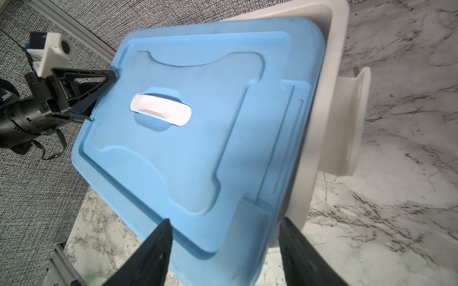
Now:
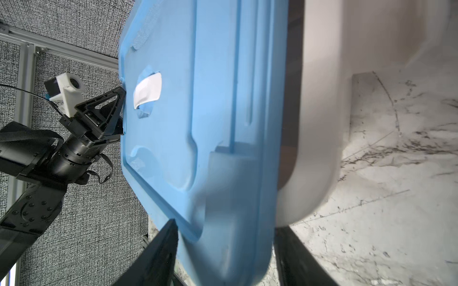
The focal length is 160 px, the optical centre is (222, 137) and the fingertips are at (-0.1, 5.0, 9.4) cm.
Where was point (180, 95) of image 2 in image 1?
[212, 137]
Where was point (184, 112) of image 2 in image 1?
[212, 153]
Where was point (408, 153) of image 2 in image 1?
[328, 218]
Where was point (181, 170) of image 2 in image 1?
[197, 198]
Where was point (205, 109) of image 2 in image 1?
[238, 164]
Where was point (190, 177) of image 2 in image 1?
[207, 208]
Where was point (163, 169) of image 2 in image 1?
[167, 188]
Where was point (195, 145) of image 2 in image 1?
[219, 184]
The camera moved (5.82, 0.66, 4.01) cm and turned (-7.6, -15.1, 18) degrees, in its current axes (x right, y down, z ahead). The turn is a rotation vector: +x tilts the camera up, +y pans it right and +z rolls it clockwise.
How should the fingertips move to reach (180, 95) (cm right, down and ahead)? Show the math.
In image 1: (212, 137)
Lens distortion: small
With the camera's turn undone = (212, 137) rotated by (7.6, 15.1, -18) degrees = (251, 112)
Disparity in x = 251 - 180 = 71 px
Pixels from centre = 251 - 222 = 29 px
Depth = (focal length · move right - pixels from centre · move ahead) / disparity = (160 · 5.82 - 29 · 4.01) / 71 = (931.2 - 116.29) / 71 = 814.91 / 71 = 11.5 cm
Right of the camera ≈ -3.0 cm
Down from the camera ≈ -2.8 cm
From the fingertips = (right, down, depth) - fingertips = (-3.0, -2.8, 11.5) - (-0.1, 5.0, 9.4) = (-2.9, -7.8, 2.1) cm
Between the fingers? no
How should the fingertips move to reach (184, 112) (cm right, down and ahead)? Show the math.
In image 1: (212, 153)
Lens distortion: small
With the camera's turn undone = (212, 153) rotated by (7.6, 15.1, -18) degrees = (256, 128)
Disparity in x = 256 - 184 = 72 px
Pixels from centre = 256 - 222 = 34 px
Depth = (focal length · move right - pixels from centre · move ahead) / disparity = (160 · 5.82 - 34 · 4.01) / 72 = (931.2 - 136.34) / 72 = 794.86 / 72 = 11.0 cm
Right of the camera = (x - centre x) · depth / focal length = (184 - 222) · 11.0 / 160 = -2.6 cm
Down from the camera = (y - centre y) · depth / focal length = (112 - 137) · 11.0 / 160 = -1.7 cm
From the fingertips = (right, down, depth) - fingertips = (-2.6, -1.7, 11.0) - (-0.1, 5.0, 9.4) = (-2.5, -6.7, 1.6) cm
Between the fingers? no
